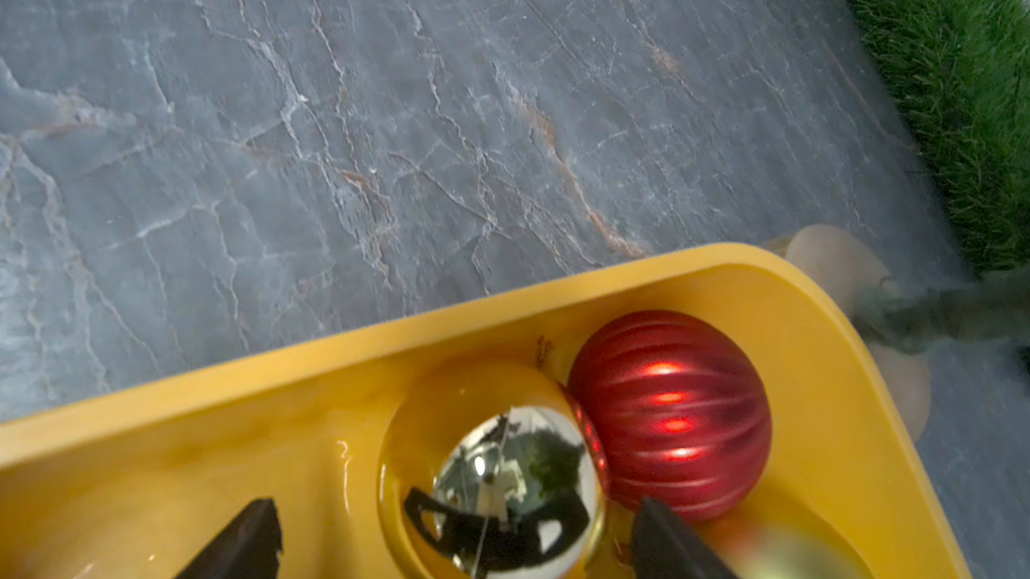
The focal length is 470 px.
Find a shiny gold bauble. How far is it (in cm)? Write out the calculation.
Pixel: (492, 494)
Edges: (378, 492), (604, 492)
Size in pixels = 604 - 378 = 226 px
Real size ≈ 5.3 cm
Depth = focal length · real size / size in pixels = 470 · 5.3 / 226 = 11.0 cm
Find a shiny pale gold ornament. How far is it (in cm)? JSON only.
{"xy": [785, 552], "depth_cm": 12.7}
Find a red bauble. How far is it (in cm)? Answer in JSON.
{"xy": [664, 381], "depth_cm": 12.7}
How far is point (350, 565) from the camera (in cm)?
12.8
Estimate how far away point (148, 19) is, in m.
0.154
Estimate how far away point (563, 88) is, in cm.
21.5
